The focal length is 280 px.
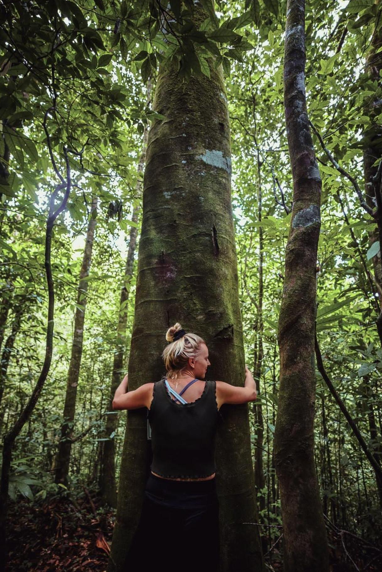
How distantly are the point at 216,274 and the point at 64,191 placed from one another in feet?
4.69

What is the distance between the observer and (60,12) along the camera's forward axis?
59.4 inches

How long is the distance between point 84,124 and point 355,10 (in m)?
2.34

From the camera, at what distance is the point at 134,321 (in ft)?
6.81

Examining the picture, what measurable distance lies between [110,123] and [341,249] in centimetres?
246

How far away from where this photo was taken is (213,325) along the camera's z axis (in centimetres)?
200

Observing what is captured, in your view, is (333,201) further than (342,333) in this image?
Yes

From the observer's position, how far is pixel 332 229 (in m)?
2.87

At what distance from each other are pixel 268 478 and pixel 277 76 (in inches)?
239

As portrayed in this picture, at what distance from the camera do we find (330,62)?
8.64ft

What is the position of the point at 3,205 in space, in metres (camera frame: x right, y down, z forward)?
(-2.68, -1.14, 4.05)

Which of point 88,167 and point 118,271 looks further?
point 118,271

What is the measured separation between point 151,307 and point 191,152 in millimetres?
1358

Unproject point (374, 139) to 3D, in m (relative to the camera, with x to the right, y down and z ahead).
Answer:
(1.77, -1.41, 2.85)

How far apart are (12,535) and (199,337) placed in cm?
489

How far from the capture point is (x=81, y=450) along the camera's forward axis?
9.46 m

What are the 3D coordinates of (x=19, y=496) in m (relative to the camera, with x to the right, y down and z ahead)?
(-3.49, 4.29, 5.57)

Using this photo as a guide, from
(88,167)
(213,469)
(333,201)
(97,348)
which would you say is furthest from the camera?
(97,348)

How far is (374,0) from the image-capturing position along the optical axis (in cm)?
229

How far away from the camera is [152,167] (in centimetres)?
250

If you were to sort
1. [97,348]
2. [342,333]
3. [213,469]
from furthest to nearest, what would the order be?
1. [97,348]
2. [342,333]
3. [213,469]

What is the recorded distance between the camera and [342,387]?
373 cm

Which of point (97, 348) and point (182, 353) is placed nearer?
point (182, 353)
